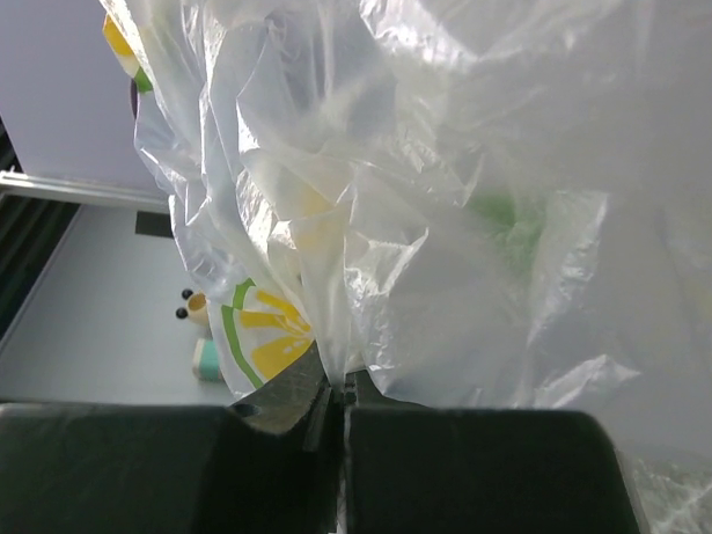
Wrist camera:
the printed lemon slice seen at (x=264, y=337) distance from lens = 159 mm.
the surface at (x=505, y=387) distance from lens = 98 mm.
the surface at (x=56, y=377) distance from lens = 2442 mm.
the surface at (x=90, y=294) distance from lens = 2726 mm.
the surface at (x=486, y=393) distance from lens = 97 mm.
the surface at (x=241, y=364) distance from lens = 165 mm.
